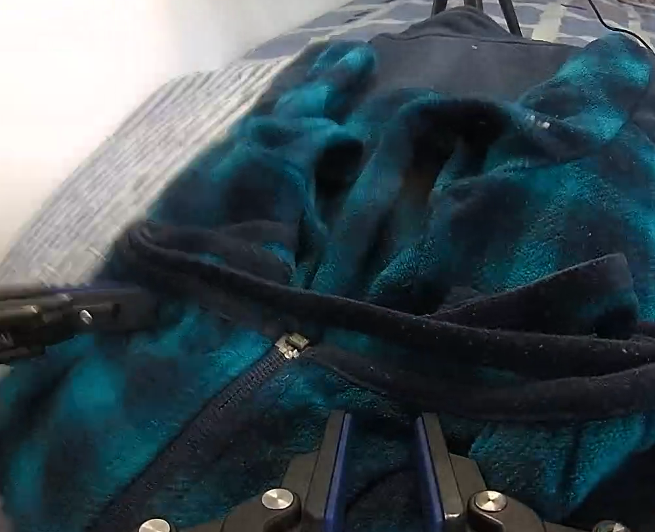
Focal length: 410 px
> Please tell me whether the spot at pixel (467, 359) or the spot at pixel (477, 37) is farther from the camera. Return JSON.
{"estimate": "spot at pixel (477, 37)"}
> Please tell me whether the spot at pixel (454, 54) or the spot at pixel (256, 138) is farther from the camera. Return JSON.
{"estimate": "spot at pixel (454, 54)"}
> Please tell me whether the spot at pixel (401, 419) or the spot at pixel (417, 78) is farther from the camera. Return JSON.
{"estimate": "spot at pixel (417, 78)"}
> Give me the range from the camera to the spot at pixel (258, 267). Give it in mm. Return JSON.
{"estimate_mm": 170}
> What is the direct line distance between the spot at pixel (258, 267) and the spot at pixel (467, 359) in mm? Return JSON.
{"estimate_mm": 94}
